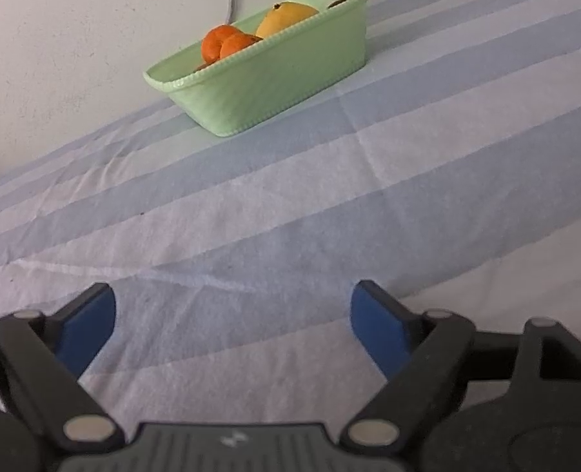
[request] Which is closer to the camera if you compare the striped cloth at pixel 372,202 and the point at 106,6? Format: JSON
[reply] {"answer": "striped cloth at pixel 372,202"}
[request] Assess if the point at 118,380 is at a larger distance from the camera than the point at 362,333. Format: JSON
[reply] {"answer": true}
